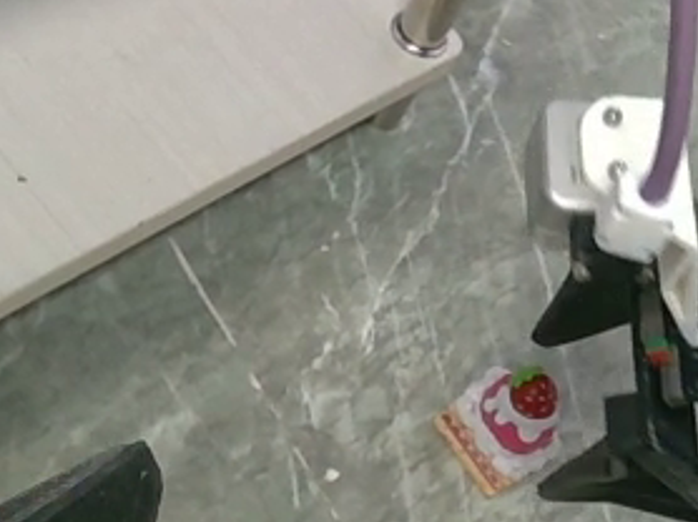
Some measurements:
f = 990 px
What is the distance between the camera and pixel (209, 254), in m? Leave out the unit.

0.494

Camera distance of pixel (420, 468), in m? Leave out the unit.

0.467

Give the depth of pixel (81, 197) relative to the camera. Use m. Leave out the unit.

0.415

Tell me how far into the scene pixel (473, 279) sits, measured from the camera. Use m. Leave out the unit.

0.531

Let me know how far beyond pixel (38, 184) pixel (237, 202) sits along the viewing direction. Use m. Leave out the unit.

0.101

